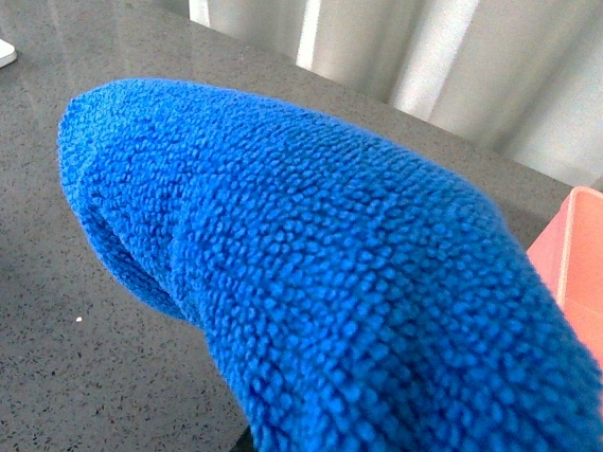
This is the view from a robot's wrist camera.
Depth of pixel (349, 270) from the viewer? No need to be exact. 6 cm.
What is the direct line distance between pixel (543, 238) and pixel (215, 131)? No need to be exact. 30 cm.
Pick the nearer of pixel (52, 108) and pixel (215, 131). Pixel (215, 131).
Find the depth of pixel (445, 284). No need to be exact. 6 cm.
Measure the straight-line distance from pixel (52, 108) to pixel (435, 124). No need to be exact. 42 cm.
Need depth of pixel (435, 124) from the camera. No need to be exact. 50 cm.
